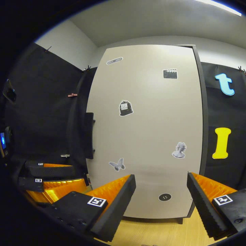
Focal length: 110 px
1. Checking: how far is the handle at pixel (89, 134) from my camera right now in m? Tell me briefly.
Somewhere near 0.337 m.
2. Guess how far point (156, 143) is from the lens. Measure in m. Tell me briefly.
Approximately 0.263 m.
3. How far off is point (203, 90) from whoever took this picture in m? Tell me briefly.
0.217 m.
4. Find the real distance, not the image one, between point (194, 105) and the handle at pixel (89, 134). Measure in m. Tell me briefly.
Straight line: 0.319 m.
